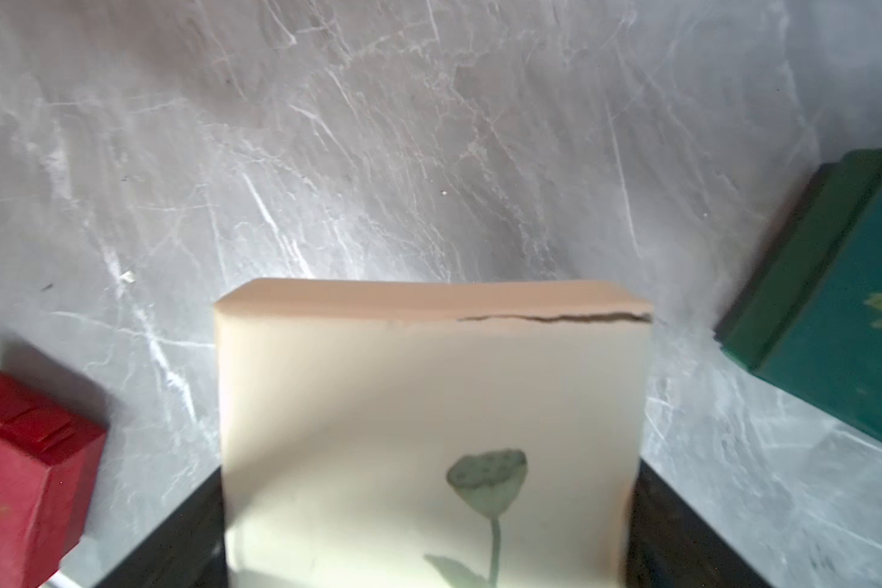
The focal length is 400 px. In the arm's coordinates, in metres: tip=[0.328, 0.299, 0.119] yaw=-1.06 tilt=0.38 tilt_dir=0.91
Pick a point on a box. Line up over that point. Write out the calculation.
Box: pixel (5, 462)
Where the gripper would land: (434, 477)
Offset right in the image ≈ -0.234 m
Offset up in the image ≈ -0.068 m, ignoring height (the point only appears above the landing spot because of the viewpoint)
Image right, in the arm's axes = (cos(yaw), sin(yaw)) = (cos(-1.06), sin(-1.06)) = (0.489, -0.872)
Image up, in the arm's axes = (-sin(yaw), cos(yaw)) = (0.872, 0.489)
Move = offset right × image right + offset up × image up = -0.234 × (0.489, -0.872) + (-0.068) × (0.872, 0.489) = (-0.174, 0.171) m
Goal = tip + move = (0.328, 0.299) + (-0.174, 0.171) = (0.154, 0.470) m
Distance to move = √((-0.174)² + 0.171²) = 0.244 m
Lined up before the move (within 0.02 m)? 0.244 ≥ 0.02, so no
